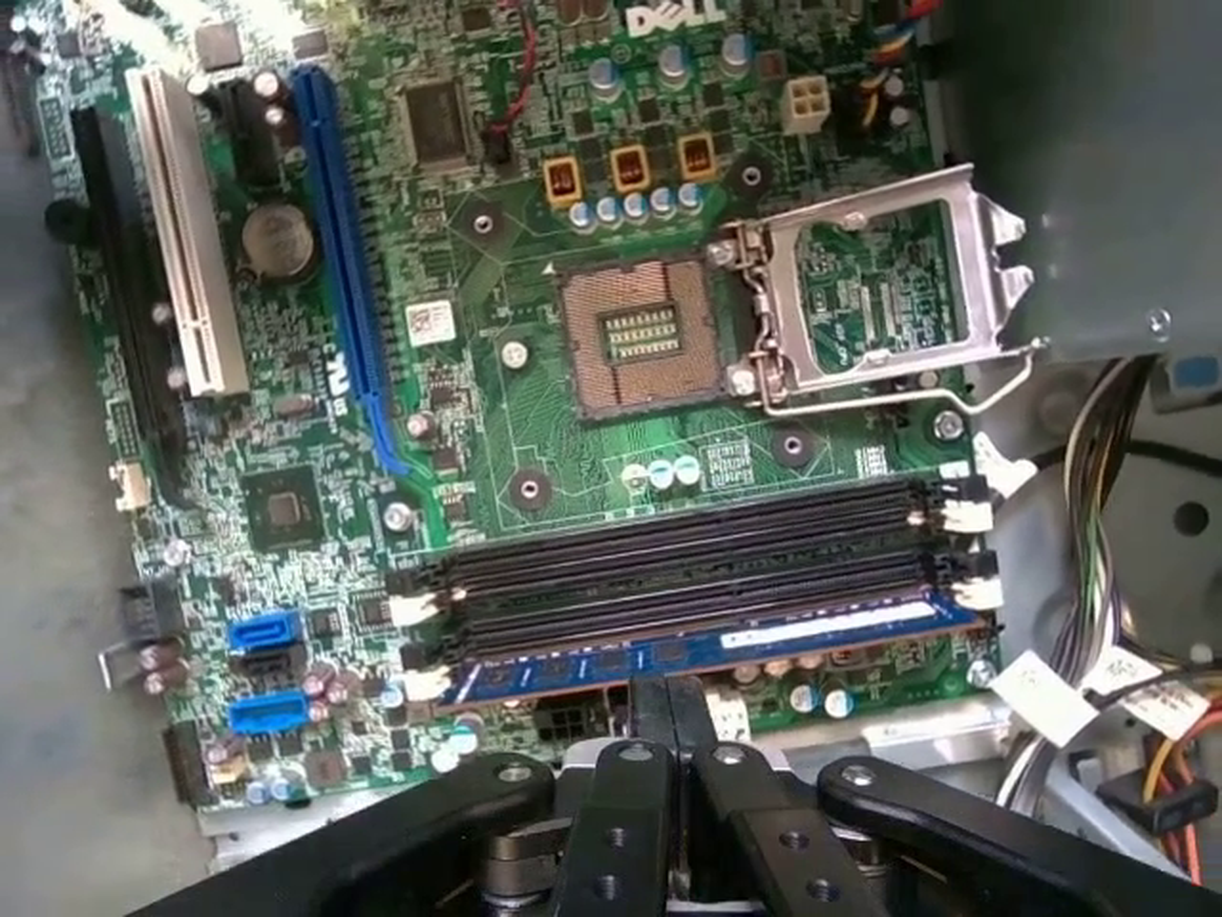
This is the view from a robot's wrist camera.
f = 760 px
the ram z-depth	18.7 cm.
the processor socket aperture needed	4.0 cm.
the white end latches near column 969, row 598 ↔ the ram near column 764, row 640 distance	5.6 cm.
